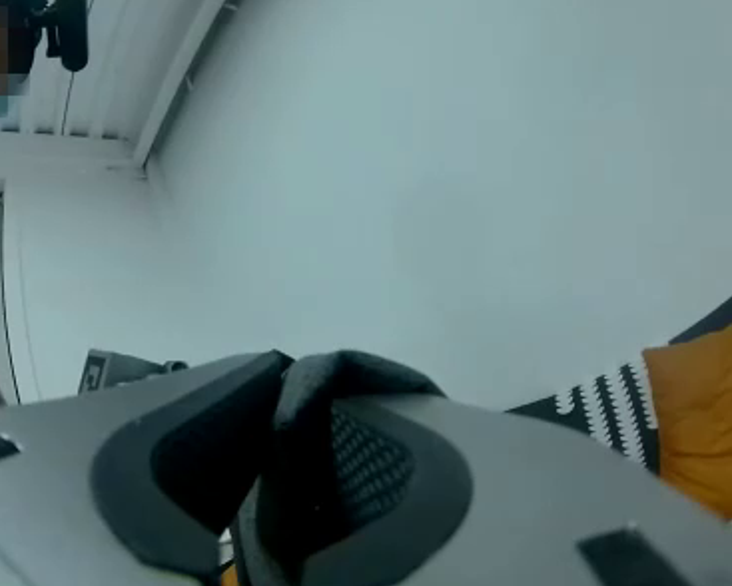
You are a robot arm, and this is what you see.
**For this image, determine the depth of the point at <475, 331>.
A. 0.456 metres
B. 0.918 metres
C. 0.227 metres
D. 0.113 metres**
B

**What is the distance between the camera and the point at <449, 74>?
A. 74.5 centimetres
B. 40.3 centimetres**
A

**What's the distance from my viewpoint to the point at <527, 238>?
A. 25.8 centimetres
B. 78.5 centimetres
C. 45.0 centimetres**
B

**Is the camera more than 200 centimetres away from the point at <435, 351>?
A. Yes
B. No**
B

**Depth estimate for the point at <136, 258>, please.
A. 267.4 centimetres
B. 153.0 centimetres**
B

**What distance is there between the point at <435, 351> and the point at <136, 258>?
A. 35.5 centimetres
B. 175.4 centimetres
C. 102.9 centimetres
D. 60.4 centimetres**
B

